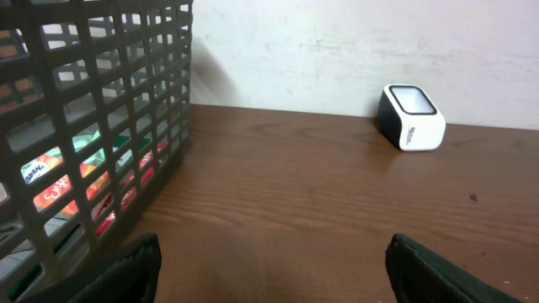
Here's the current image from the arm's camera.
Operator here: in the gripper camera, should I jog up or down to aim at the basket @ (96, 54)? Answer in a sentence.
To point straight at the basket, the robot's hand shifts in its camera picture up.
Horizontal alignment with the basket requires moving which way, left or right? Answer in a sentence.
To reach the basket, the hand has to go left.
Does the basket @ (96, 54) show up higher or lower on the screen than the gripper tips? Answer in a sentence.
In the image, the basket @ (96, 54) appears higher than the gripper tips.
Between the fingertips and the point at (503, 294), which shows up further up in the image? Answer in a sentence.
In the image, the fingertips appear further up.
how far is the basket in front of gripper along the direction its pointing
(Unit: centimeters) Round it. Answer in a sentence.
For the fingertips to be even with the basket, the arm must advance 13 cm.
